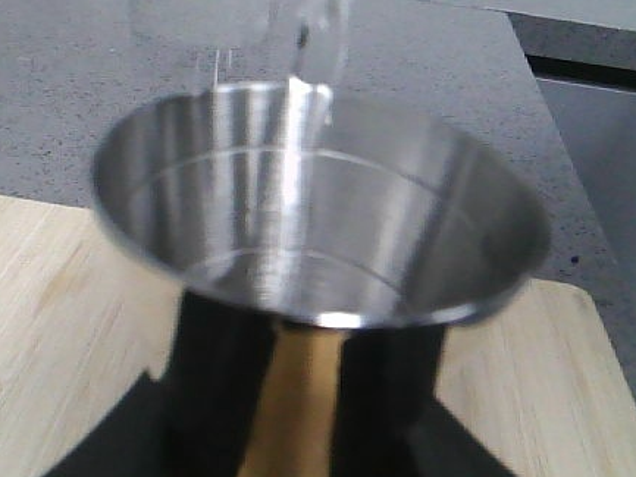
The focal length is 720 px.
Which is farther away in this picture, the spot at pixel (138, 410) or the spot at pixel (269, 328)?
That's the spot at pixel (138, 410).
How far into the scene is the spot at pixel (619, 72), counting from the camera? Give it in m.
Around 0.733 m.
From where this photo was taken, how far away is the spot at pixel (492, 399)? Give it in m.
Its depth is about 0.251 m.
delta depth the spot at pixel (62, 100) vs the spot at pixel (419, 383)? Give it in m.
About 0.347 m.
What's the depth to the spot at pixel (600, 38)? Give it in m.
Somewhere near 0.706 m.
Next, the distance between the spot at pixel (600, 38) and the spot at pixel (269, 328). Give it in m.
0.727 m
